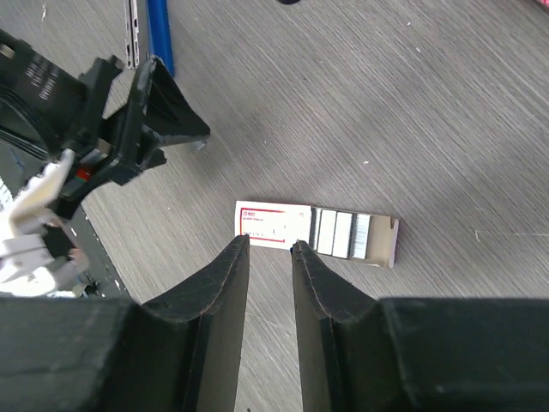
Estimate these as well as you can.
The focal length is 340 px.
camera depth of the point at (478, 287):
23.9 centimeters.
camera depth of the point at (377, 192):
26.5 centimeters.
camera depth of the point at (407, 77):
25.3 centimeters.
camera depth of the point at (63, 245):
19.5 centimeters.
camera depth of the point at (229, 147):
31.8 centimeters.
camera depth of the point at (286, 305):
30.0 centimeters.
